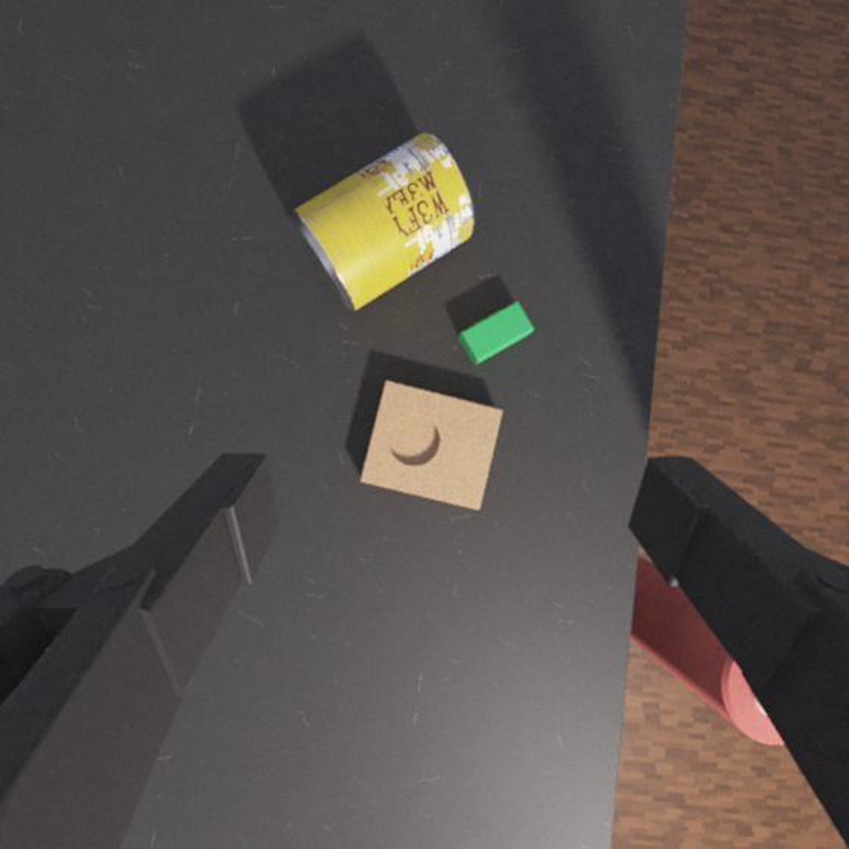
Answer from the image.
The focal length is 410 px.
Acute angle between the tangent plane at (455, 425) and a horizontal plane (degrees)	0
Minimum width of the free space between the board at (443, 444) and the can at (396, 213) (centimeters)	5.5
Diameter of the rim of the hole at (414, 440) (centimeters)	3.9
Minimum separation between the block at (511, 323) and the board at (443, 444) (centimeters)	3.2
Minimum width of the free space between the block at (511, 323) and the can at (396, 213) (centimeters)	5.6
